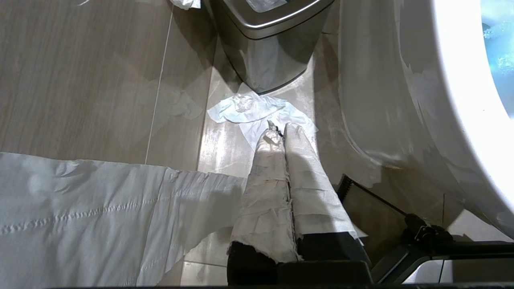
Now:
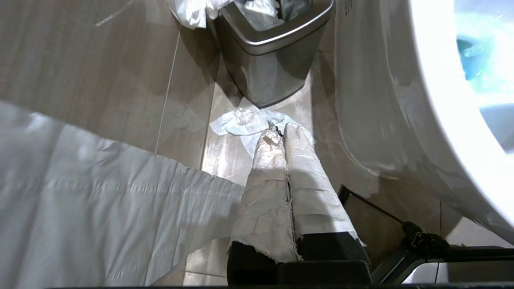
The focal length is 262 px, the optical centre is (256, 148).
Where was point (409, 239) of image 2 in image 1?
[412, 231]
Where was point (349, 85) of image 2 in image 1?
[354, 70]
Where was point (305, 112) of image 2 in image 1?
[307, 99]
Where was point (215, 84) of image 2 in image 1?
[212, 68]
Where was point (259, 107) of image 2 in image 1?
[259, 93]
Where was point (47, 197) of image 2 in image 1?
out of view
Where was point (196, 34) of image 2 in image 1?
[190, 15]
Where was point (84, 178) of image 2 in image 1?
[40, 213]
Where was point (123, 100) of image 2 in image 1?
[108, 92]
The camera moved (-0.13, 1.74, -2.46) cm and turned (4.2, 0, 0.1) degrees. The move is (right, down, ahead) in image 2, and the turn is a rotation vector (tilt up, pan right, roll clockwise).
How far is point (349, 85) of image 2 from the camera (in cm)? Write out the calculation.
Same point in image 1: (354, 70)
Lens distortion: small
Corrected for the turn = (354, 70) rotated by (-4.2, 0, -0.1) degrees = (352, 90)
Shift in y = 90 − 85 = 5 px, too small to triangulate
Depth by eye ≈ 64.5 cm
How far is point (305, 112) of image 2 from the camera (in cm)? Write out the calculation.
Same point in image 1: (307, 99)
Lens distortion: small
Corrected for the turn = (307, 99) rotated by (-4.2, 0, -0.1) degrees = (306, 119)
Shift in y = 119 − 112 = 7 px, too small to triangulate
Depth by eye ≈ 72.1 cm
